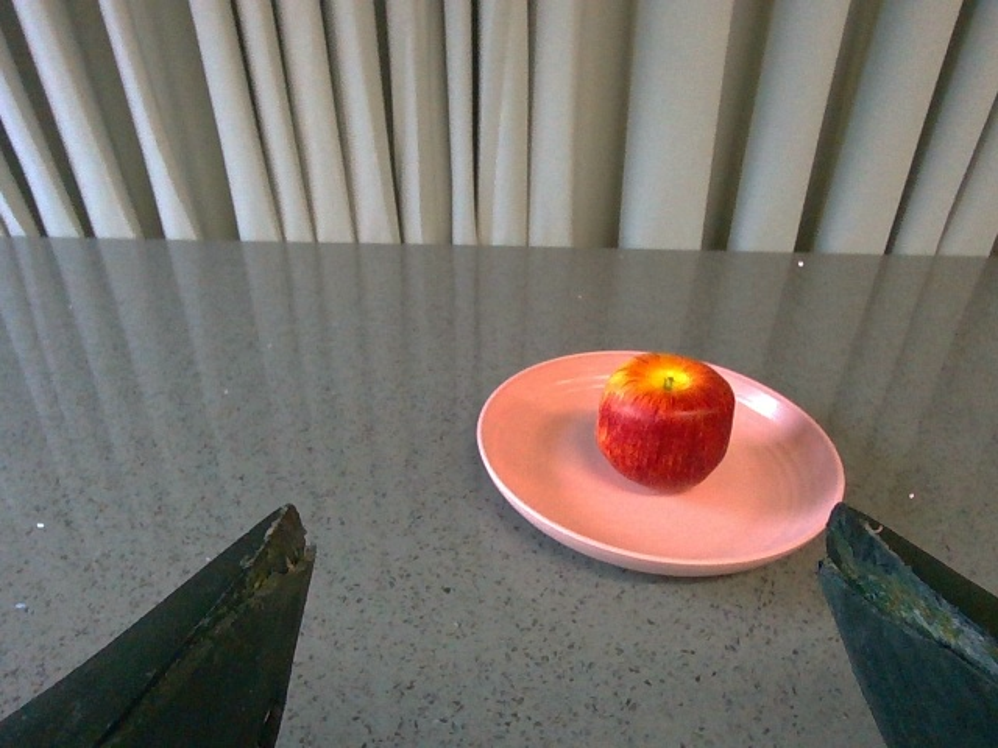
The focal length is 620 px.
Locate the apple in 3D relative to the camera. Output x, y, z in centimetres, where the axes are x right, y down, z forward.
8.2, 1.1, 30.4

